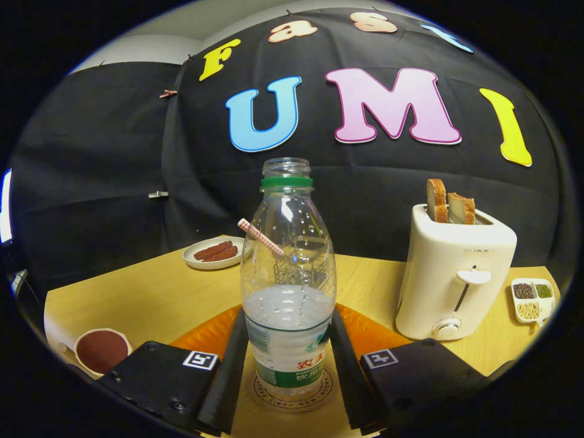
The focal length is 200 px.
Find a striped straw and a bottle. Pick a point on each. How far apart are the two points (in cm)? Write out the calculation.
Striped straw: pixel (270, 244), depth ≈ 9.7 cm
Bottle: pixel (289, 281), depth ≈ 9.4 cm
Offset in the image plane ≈ 2.3 cm
Depth offset = 9.7 - 9.4 = 0.3 cm
Straight-line distance = √(offset in the image plane² + depth offset²) = √(2.3² + 0.3²) = 2.3 cm
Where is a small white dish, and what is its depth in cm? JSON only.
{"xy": [202, 265], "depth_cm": 45.0}
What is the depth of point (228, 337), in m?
0.091
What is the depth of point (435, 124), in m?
0.325
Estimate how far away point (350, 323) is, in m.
0.105
